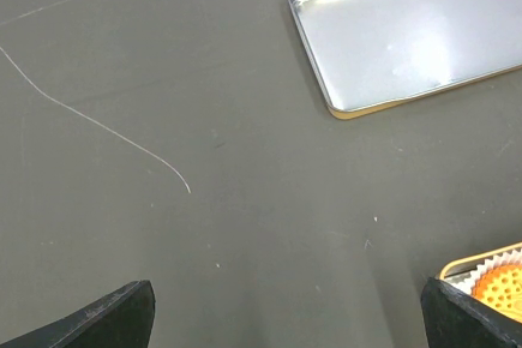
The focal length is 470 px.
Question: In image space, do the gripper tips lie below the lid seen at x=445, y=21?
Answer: yes

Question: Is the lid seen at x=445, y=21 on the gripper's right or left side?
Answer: right

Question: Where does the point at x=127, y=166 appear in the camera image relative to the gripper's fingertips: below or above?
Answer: above

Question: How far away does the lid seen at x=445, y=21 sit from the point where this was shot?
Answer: 13.5 inches

